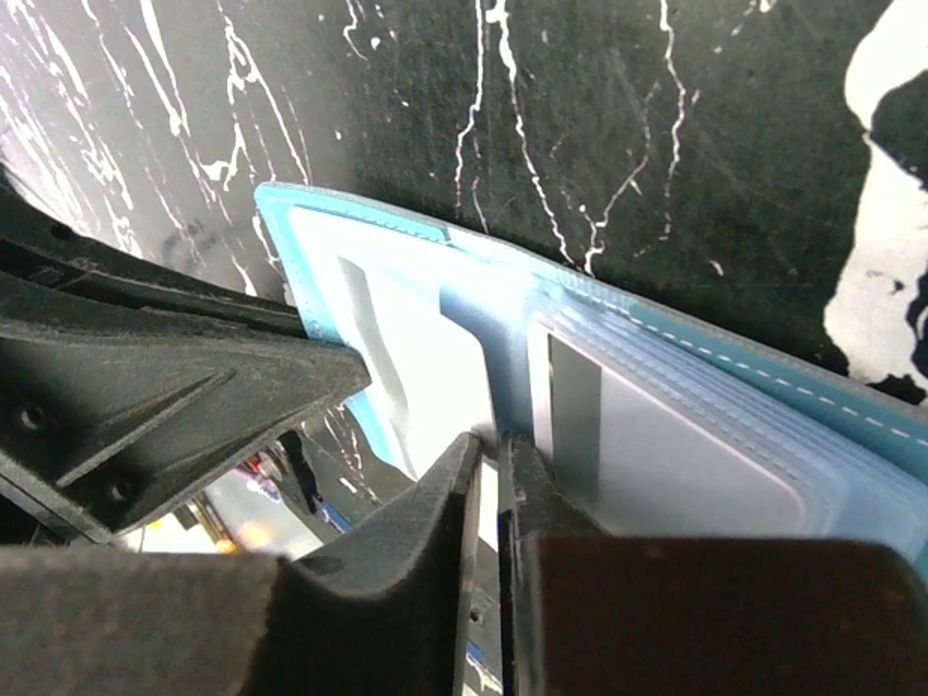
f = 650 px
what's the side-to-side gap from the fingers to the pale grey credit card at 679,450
For the pale grey credit card at 679,450: 3.2 cm to the right.

